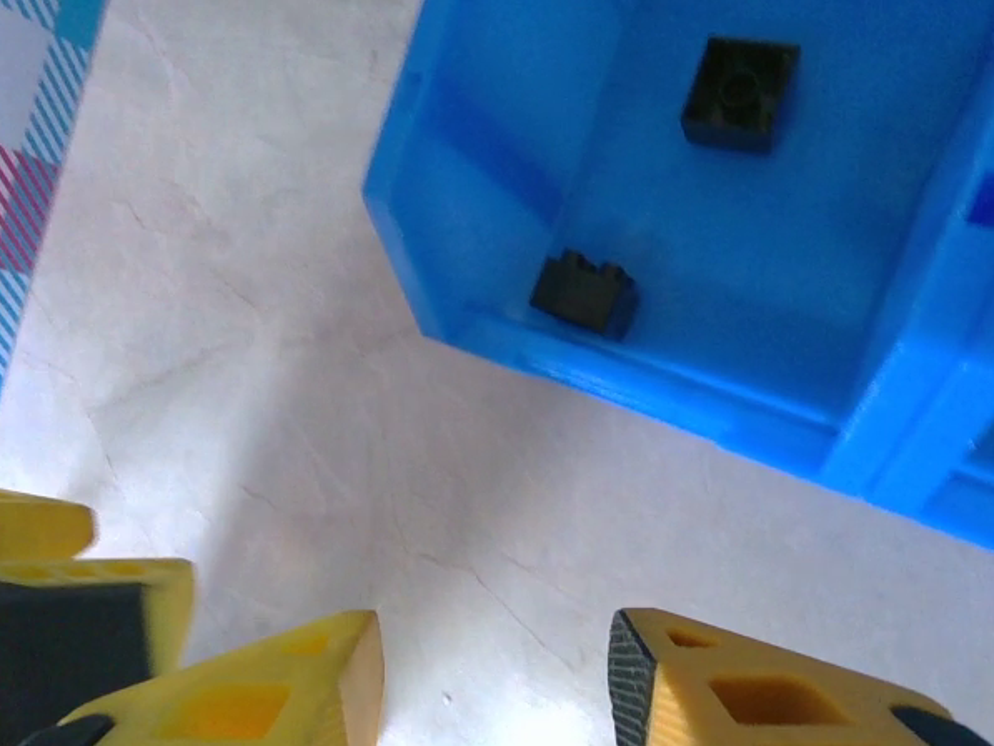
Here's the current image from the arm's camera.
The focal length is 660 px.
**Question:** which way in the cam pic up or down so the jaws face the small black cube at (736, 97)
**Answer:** Up.

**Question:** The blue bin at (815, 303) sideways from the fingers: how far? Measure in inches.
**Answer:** 4.6 inches right.

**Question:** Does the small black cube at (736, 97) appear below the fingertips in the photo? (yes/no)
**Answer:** No.

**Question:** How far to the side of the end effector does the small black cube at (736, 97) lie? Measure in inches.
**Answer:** 3.4 inches right.

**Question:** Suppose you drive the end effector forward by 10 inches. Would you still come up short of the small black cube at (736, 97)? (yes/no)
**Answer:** No.

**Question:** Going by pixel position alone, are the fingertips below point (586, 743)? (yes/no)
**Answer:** No.

